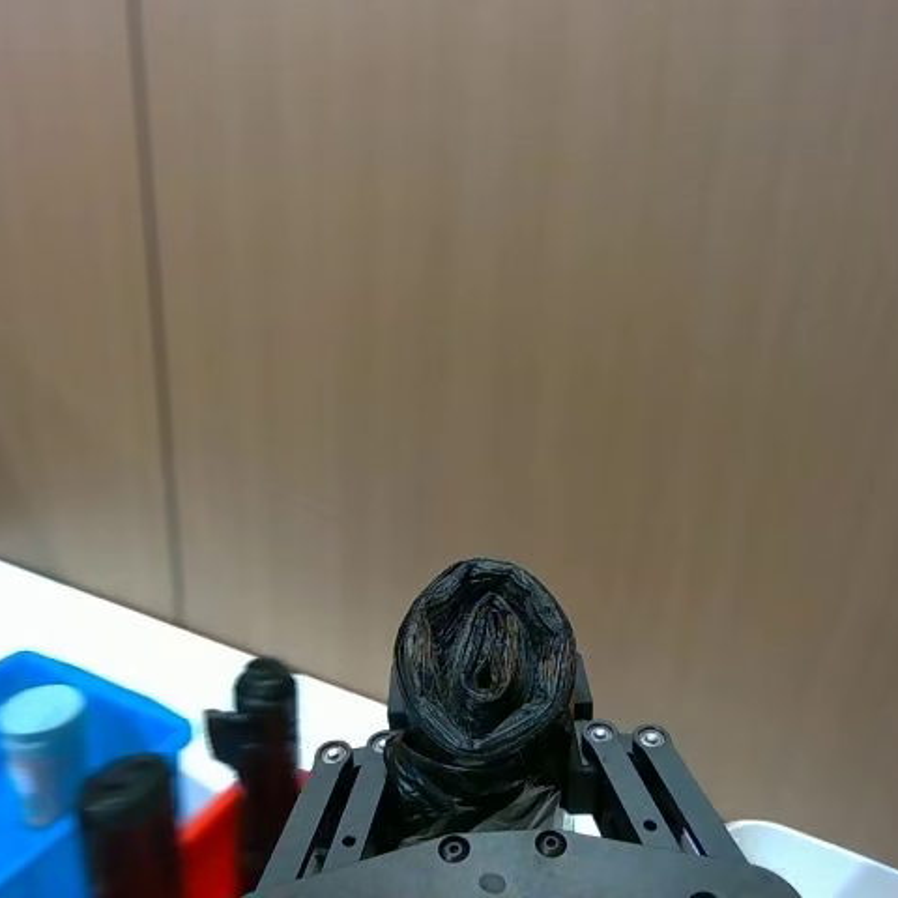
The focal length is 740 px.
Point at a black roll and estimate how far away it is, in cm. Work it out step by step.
Position in the image: (483, 646)
Edges: (401, 697), (569, 708)
Apparent span = √((569 − 401)² + (708 − 697)²) = 168 px
Real span ≈ 3.0 cm
Depth = focal length × real span ÷ apparent span = 740 × 3.0 ÷ 168 = 13.2 cm
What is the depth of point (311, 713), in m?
0.61
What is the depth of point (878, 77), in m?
0.35
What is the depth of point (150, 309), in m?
0.61
